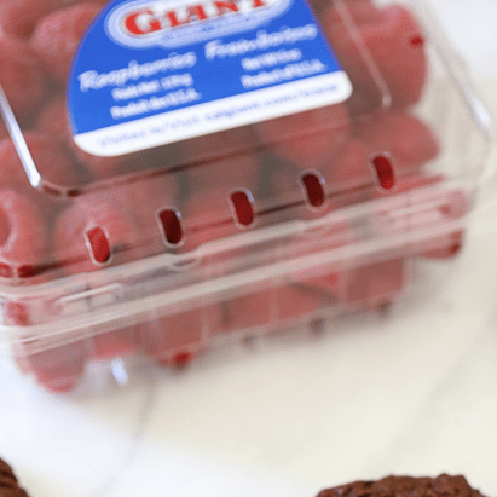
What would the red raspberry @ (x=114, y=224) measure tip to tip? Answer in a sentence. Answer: I'd guess 0.026 metres.
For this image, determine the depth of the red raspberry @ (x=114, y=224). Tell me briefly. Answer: Approximately 0.320 metres.
